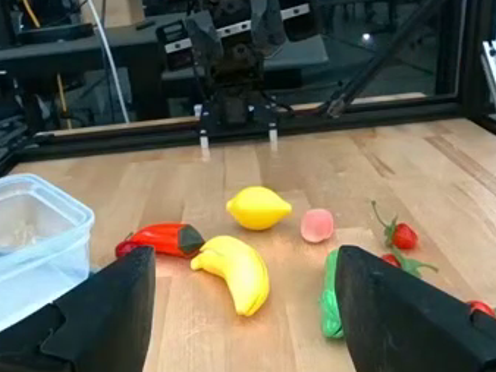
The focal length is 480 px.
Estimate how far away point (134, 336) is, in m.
0.086
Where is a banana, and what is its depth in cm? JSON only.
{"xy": [228, 259], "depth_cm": 38.7}
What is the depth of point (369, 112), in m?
0.751
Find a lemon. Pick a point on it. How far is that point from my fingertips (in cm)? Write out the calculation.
Where the fingertips would meet: pixel (249, 268), depth ≈ 11.0 cm
Lemon: pixel (257, 208), depth ≈ 46.2 cm
Forward = object depth - fingertip depth = 46.2 - 11.0 = 35.2 cm
Right of the fingertips ≈ 4.0 cm
Down from the fingertips ≈ 0.4 cm
Total distance = sqrt(forward^2 + right^2 + down^2) = sqrt(35.2^2 + 4.0^2 + 0.4^2) = 35.4 cm
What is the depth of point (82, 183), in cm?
65.3
